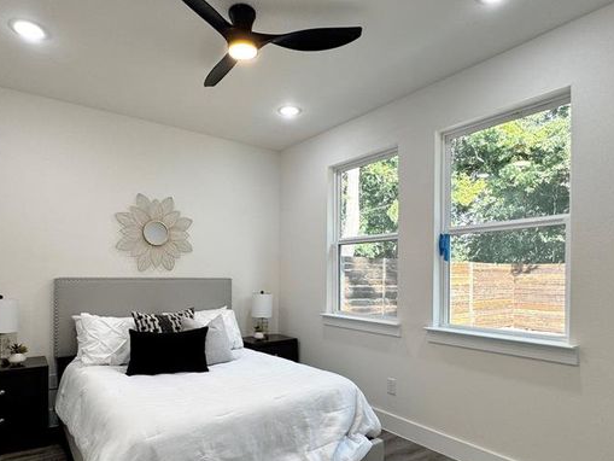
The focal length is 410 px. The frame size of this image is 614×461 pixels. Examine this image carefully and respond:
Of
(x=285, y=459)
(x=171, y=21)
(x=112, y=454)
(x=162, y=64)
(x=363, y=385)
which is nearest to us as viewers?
(x=112, y=454)

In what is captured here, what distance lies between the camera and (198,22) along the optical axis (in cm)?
249

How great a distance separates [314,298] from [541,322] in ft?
7.09

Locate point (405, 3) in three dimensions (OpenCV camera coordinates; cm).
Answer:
(52, -120, 237)

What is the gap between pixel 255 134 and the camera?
4381 millimetres

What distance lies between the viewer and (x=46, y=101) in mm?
3504

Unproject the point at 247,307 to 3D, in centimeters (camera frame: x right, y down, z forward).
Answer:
(-67, 87, 448)

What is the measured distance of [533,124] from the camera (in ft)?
9.11

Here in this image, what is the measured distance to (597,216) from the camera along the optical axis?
2338 millimetres

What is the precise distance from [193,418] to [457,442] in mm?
1959

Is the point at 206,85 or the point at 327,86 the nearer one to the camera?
the point at 206,85

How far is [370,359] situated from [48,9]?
3.30m

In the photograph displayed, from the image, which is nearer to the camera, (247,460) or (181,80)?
(247,460)

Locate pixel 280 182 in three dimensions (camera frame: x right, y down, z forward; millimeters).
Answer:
(-322, -534, 4888)

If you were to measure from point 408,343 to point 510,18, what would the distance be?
7.33ft

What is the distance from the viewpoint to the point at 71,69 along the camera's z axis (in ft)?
9.91

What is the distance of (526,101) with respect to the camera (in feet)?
8.97

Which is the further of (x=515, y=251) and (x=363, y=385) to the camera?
(x=363, y=385)

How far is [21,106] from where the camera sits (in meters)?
3.38

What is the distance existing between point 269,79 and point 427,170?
1373 mm

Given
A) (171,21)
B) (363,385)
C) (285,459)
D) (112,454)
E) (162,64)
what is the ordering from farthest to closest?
(363,385) → (162,64) → (171,21) → (285,459) → (112,454)

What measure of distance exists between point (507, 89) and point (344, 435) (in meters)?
2.42

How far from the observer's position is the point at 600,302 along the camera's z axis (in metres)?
2.27
